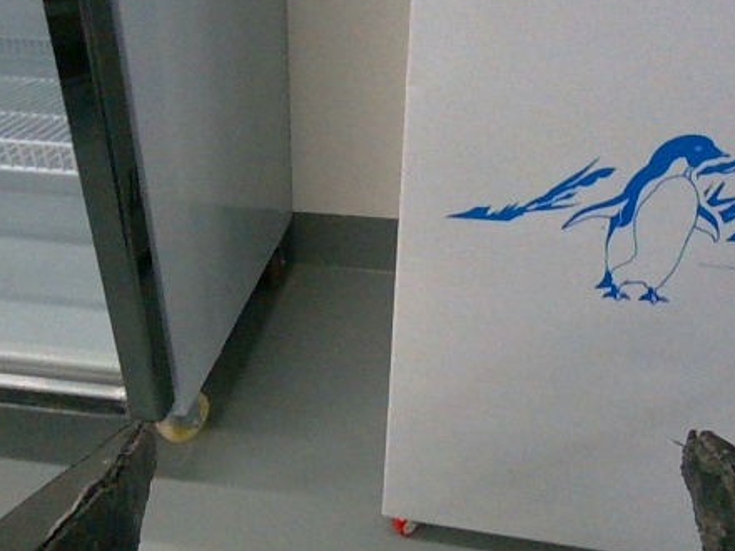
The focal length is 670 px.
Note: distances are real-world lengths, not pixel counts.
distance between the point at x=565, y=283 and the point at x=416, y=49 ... 18.3 centimeters
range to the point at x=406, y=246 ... 47.1 centimeters
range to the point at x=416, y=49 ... 40.4 centimeters
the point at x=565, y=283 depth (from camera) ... 45.6 centimeters
